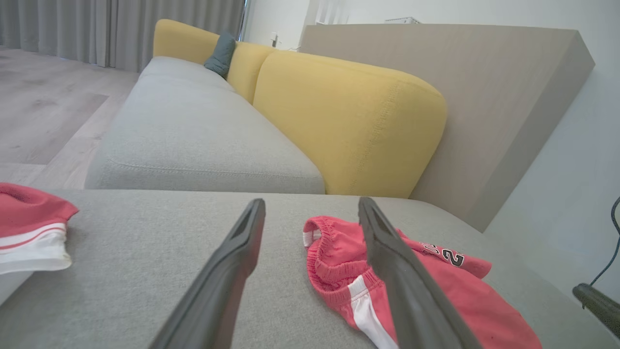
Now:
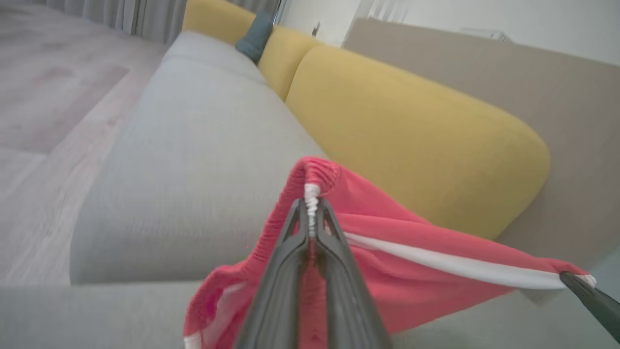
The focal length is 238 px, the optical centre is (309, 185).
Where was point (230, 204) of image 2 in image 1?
[198, 154]
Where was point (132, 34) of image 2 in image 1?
[107, 66]
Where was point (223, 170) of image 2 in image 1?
[192, 136]
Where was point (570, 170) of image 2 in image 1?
[466, 110]
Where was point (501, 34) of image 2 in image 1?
[411, 19]
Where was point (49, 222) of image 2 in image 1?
hidden
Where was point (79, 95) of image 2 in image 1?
[65, 119]
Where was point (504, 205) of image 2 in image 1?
[414, 141]
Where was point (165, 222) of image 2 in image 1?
[151, 164]
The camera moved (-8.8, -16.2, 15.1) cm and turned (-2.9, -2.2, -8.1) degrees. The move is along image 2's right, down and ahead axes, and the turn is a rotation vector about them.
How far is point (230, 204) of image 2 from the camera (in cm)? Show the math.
Match in image 1: (198, 154)
Lens distortion: small
Without the rotation = (198, 154) rotated by (2.9, 2.2, 8.1) degrees = (214, 128)
Parallax in y = 128 - 204 = -76 px
Pixels from centre = 128 - 185 = -57 px
Depth = (focal length * move down - pixels from centre * move ahead) / parallax = (238 * (-16.2) - (-57) * 15.1) / (-76) = (-3855.6 - (-860.7)) / (-76) = -2994.9 / (-76) = 39.4 cm
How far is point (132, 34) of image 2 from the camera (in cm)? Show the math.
Match in image 1: (107, 66)
Lens distortion: too large to triangulate
Depth by eye ≈ 244.9 cm
